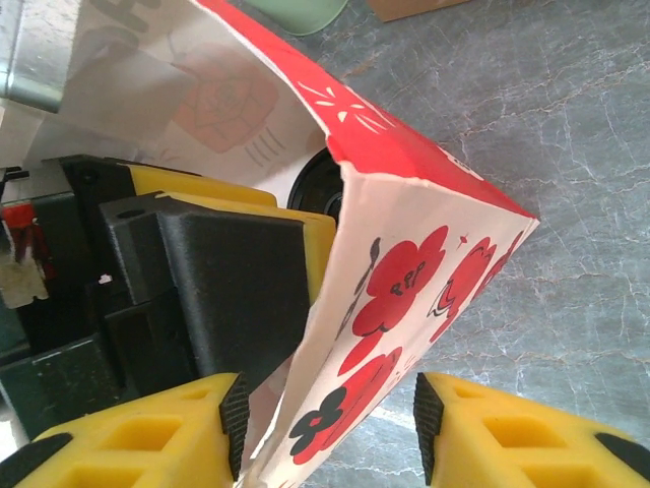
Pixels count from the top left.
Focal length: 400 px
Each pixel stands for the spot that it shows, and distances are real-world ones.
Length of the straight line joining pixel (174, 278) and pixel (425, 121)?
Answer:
28.0 cm
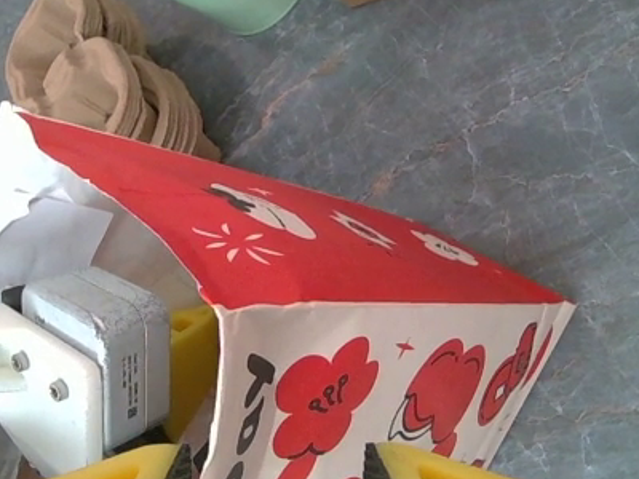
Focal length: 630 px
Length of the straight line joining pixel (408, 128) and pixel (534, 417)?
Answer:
18.8 cm
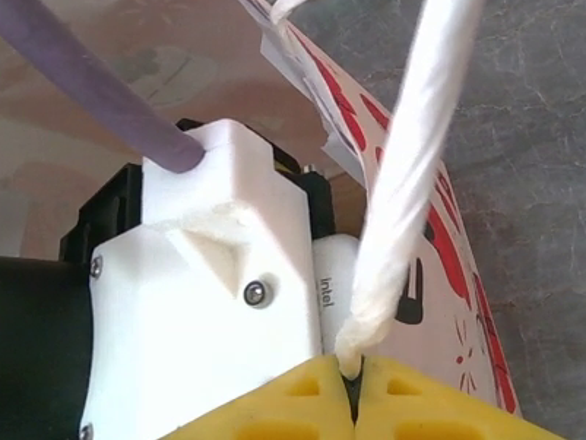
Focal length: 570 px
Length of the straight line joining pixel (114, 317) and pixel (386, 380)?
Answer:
8.2 cm
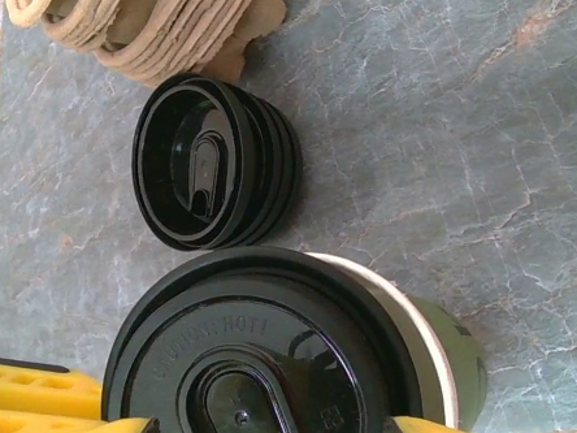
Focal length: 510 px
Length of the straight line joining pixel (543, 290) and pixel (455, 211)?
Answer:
5.1 cm
